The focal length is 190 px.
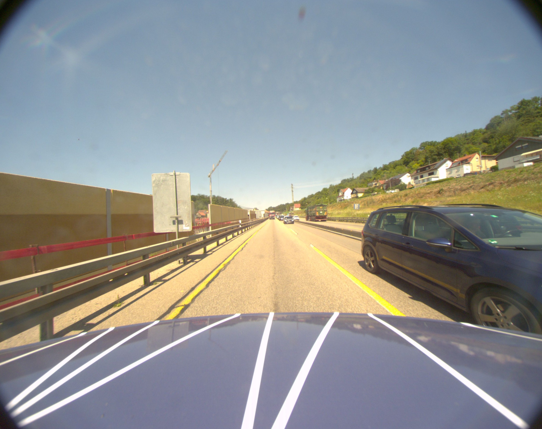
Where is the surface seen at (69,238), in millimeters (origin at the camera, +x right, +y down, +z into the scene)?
(-7816, 922, 7462)

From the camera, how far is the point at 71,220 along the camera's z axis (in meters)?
7.58

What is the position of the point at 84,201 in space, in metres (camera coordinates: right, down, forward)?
(-7.90, -0.52, 8.14)

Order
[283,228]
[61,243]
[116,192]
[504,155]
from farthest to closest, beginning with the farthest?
[504,155], [283,228], [116,192], [61,243]

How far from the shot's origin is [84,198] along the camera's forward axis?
812cm

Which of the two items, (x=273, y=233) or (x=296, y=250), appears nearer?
(x=296, y=250)

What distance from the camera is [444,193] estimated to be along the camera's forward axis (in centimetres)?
4922

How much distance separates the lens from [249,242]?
39.5 feet

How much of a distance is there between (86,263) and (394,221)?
1124cm

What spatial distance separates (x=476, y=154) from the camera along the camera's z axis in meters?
64.0

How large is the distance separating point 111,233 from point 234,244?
6059 mm

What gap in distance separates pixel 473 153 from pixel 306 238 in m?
86.5

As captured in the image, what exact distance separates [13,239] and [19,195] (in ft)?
4.48

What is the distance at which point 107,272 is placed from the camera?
345cm

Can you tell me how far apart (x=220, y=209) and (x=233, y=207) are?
8705 mm

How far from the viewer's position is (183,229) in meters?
6.56

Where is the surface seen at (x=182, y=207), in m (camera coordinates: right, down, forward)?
(-3.02, -0.22, 6.58)

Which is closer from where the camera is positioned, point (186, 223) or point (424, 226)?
point (424, 226)

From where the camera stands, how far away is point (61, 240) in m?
7.17

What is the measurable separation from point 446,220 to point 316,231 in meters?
13.9

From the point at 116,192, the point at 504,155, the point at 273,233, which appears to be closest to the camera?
the point at 116,192

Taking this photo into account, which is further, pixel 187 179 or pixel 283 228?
pixel 283 228

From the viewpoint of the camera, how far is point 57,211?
7117 mm
